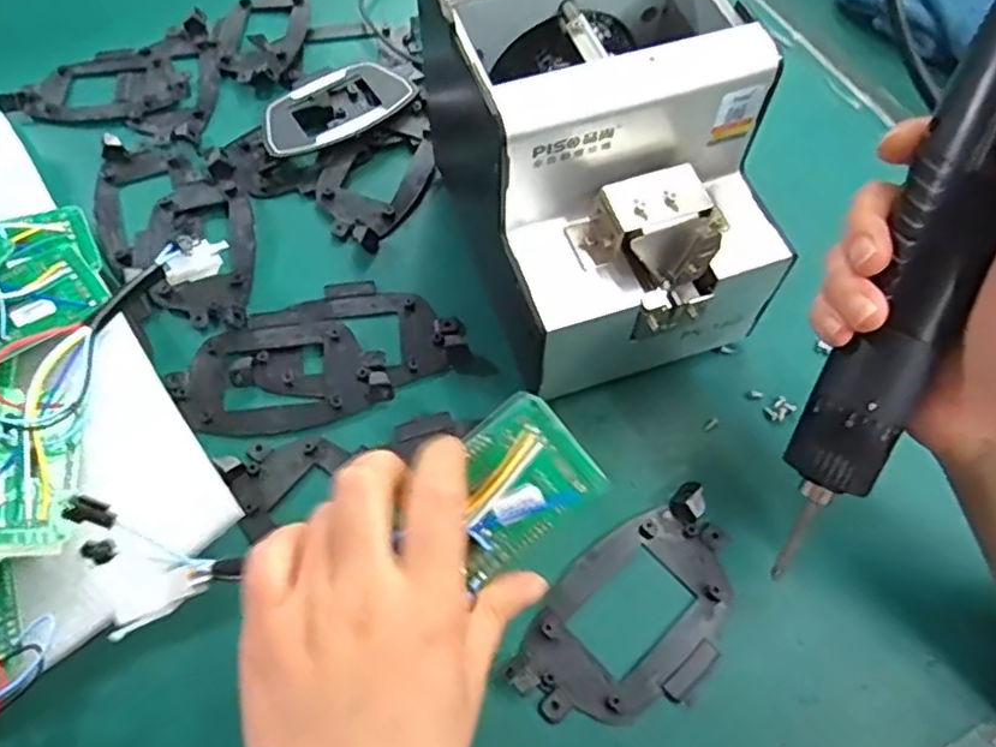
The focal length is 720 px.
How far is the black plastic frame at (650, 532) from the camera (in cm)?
32.7
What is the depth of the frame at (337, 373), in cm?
38.9
